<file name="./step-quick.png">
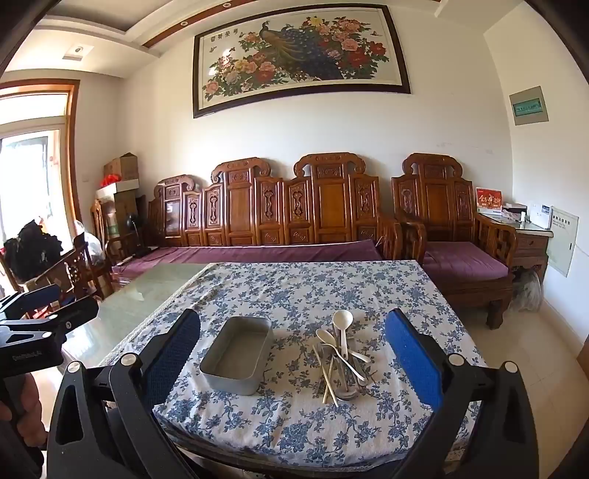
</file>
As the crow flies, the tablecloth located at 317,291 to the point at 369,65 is 170cm.
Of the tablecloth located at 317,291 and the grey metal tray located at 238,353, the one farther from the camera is the tablecloth.
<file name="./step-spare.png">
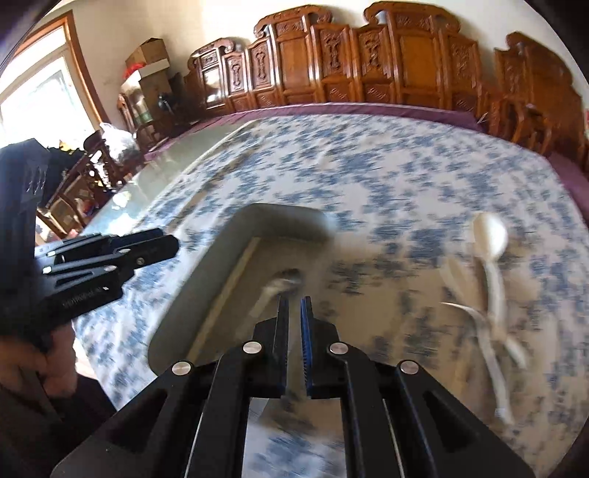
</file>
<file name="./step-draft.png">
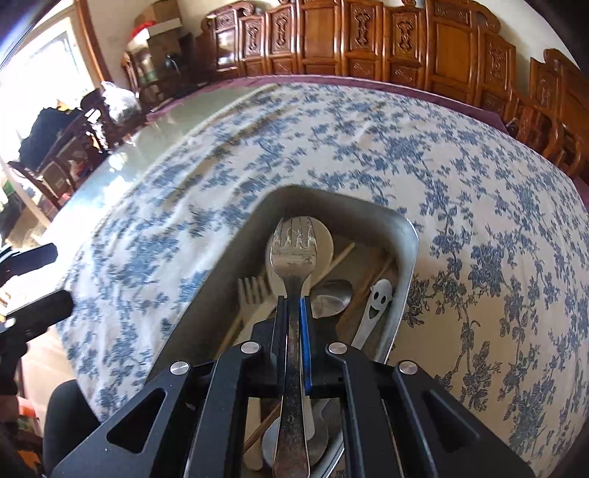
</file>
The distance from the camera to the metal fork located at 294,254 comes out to 13cm.
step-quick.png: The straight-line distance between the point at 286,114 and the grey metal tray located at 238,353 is 165cm.
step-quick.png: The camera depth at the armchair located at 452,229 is 139cm.
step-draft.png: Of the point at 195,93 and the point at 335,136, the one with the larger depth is the point at 195,93.
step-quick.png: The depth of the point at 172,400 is 35cm.
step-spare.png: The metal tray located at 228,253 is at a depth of 25cm.
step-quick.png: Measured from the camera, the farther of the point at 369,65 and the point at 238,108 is the point at 238,108.
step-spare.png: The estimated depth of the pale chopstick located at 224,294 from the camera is 25cm.
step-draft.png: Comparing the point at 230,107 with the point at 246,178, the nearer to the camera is the point at 246,178.
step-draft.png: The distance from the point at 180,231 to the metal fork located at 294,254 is 18cm.
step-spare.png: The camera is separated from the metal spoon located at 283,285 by 24cm.
